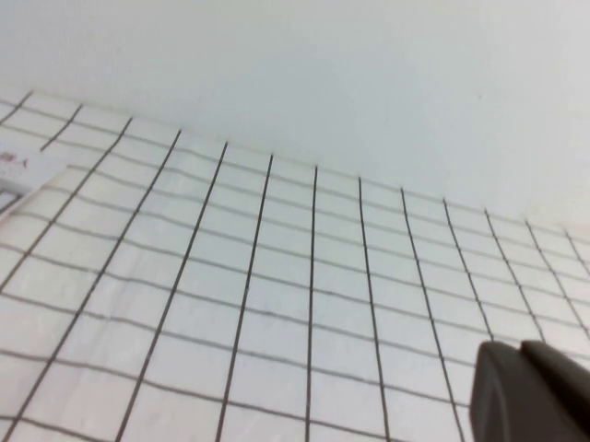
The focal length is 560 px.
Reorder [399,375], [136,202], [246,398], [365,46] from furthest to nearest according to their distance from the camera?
[365,46]
[136,202]
[399,375]
[246,398]

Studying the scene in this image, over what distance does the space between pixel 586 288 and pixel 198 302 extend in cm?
38.9

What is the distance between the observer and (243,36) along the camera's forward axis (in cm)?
50.7

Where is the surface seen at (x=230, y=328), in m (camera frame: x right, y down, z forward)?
(-0.041, 0.061, 0.360)

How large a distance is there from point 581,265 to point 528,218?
7.5 centimetres

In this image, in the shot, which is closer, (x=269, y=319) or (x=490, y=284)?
(x=269, y=319)

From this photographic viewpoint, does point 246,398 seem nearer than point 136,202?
Yes

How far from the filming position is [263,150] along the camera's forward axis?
57.7 centimetres

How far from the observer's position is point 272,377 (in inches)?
13.32

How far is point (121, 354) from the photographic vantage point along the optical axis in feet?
1.045

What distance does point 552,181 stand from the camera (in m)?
0.599

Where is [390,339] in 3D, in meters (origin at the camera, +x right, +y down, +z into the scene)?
(0.069, 0.076, 0.399)

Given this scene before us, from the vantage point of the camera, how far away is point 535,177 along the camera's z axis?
596mm

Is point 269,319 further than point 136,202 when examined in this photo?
No

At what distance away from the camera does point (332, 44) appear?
51.0 centimetres

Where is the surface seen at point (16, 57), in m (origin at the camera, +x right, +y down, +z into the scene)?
(-0.257, -0.163, 0.523)

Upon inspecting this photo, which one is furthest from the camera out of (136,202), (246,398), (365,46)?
(365,46)

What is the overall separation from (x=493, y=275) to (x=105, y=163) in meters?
0.358

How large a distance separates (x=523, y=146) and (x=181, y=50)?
0.351 meters

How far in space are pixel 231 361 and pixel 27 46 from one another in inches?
14.55

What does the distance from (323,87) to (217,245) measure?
0.667 feet

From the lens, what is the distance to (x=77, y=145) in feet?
1.596

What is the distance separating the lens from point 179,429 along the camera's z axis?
291 mm
